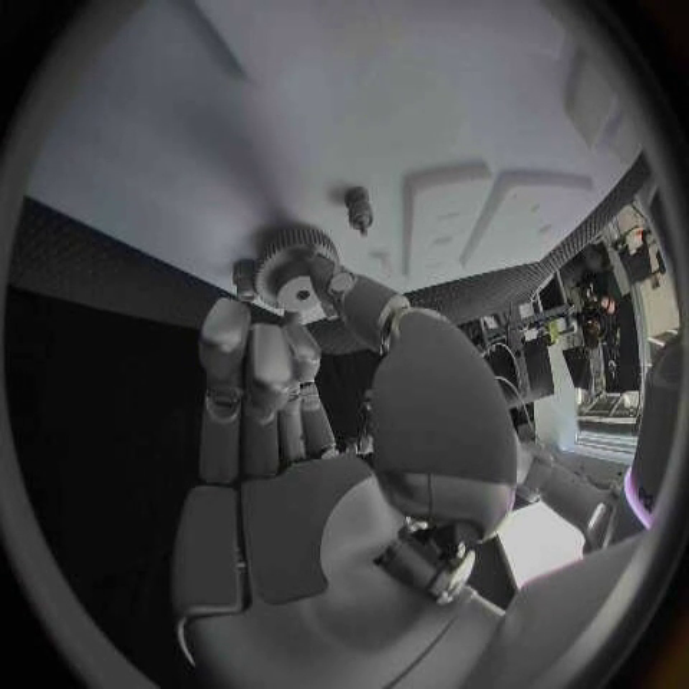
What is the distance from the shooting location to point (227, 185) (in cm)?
7.3

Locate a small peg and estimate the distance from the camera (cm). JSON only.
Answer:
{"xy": [356, 208], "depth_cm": 9.1}

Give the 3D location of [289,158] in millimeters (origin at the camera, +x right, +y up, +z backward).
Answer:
(-22, 67, -70)

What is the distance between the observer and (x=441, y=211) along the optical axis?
10.4cm

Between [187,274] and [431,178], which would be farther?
[187,274]

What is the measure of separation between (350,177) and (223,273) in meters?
0.11

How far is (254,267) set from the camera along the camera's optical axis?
12.1 centimetres

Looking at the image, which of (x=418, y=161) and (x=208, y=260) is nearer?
(x=418, y=161)

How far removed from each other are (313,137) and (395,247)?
4.10 inches

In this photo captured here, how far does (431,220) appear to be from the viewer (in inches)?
4.42

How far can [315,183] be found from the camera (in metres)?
0.09

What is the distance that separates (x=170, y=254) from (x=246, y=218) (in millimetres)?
62

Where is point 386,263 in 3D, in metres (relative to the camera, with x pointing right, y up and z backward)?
(0.042, 0.057, -0.161)

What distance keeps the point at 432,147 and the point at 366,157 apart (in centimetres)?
3.3

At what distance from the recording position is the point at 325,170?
79 millimetres

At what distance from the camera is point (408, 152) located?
0.07m

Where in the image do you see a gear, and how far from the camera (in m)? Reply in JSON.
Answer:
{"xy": [294, 274], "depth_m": 0.113}

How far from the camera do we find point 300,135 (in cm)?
6.1
